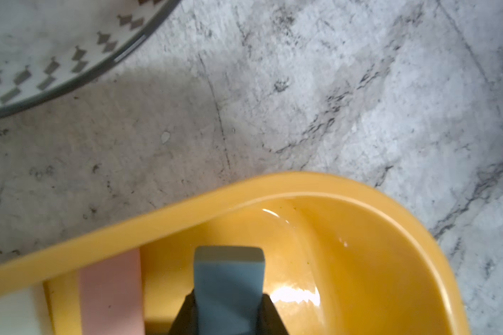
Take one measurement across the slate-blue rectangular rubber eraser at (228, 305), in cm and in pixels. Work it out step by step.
Real size ≈ 2.1 cm
Edge pixels: (197, 305), (259, 305)
Apparent size = 259 - 197 = 62 px
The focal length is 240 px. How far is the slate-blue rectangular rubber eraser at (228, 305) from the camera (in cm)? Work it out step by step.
Depth = focal length * real size / apparent size = 240 * 2.1 / 62 = 8.1 cm
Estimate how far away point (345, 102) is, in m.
0.120
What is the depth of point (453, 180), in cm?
13.1
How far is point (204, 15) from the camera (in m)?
0.108
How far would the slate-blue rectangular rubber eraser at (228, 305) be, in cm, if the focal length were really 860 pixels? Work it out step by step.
Depth = focal length * real size / apparent size = 860 * 2.1 / 62 = 29.1 cm
